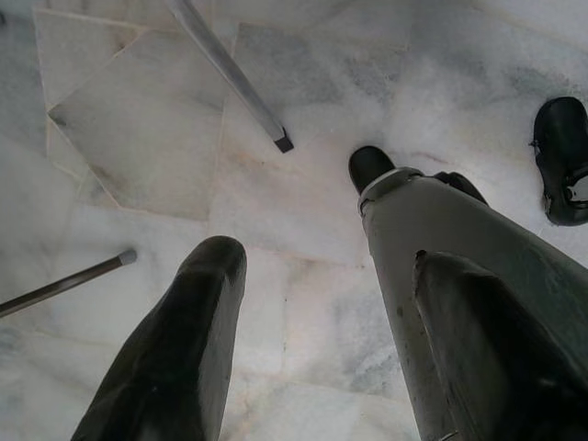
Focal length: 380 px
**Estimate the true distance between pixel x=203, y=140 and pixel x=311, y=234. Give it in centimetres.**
about 24.5 cm

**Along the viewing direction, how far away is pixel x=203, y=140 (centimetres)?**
about 62.4 cm

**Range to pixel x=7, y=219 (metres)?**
about 0.703 m

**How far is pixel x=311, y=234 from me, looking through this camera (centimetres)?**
about 64.4 cm

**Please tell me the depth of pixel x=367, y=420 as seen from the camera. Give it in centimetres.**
about 72.7 cm

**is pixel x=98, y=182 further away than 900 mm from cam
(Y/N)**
N

